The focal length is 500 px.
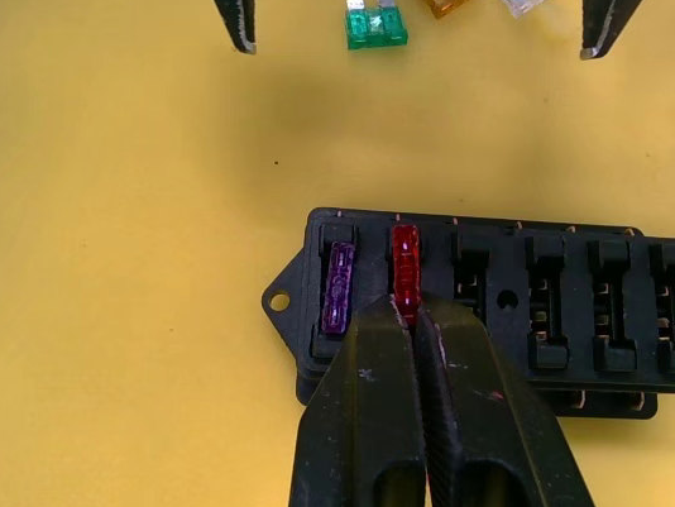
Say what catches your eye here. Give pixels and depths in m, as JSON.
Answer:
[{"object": "fuse box", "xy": [499, 314], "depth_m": 0.107}, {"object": "purple fuse", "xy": [338, 287], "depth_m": 0.106}, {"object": "red fuse", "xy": [406, 266], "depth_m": 0.104}]

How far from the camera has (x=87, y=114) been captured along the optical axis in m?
0.139

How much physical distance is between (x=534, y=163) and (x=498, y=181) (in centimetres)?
1.2

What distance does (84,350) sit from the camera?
122 millimetres

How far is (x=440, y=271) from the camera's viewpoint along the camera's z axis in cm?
11.0

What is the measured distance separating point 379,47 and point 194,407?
11.4cm

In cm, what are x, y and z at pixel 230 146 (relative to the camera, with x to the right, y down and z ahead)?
(-2.9, -3.0, 13.7)

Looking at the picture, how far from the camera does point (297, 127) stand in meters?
0.139

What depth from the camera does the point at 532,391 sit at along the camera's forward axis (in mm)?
65

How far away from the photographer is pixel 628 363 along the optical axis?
3.97 inches

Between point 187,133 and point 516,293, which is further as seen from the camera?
point 187,133

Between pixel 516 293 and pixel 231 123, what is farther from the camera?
pixel 231 123

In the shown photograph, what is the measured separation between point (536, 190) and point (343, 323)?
72 millimetres

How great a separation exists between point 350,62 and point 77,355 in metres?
0.109

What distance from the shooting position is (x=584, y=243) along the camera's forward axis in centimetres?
11.1

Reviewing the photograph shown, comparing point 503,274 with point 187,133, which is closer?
point 503,274

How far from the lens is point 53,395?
0.389 ft

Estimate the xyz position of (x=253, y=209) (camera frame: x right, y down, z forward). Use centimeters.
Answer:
(-2.2, -1.2, 13.3)
